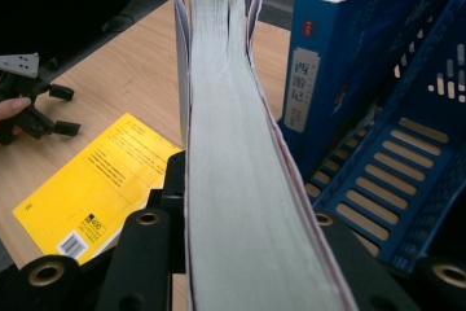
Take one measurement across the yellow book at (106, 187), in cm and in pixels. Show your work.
Physical size ≈ 21.6 cm
Opposite edges: (39, 245), (164, 138)
Size in the image = √((164 - 39)² + (245 - 138)²) = 165 px
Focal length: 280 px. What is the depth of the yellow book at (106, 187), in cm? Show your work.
Distance from the camera = focal length · physical size / size in the image = 280 · 21.6 / 165 = 36.7 cm
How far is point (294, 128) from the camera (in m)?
0.26
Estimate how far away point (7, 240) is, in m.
0.39
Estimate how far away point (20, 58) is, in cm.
41.3
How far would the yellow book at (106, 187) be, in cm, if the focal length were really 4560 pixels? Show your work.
Distance from the camera = focal length · physical size / size in the image = 4560 · 21.6 / 165 = 596.9 cm
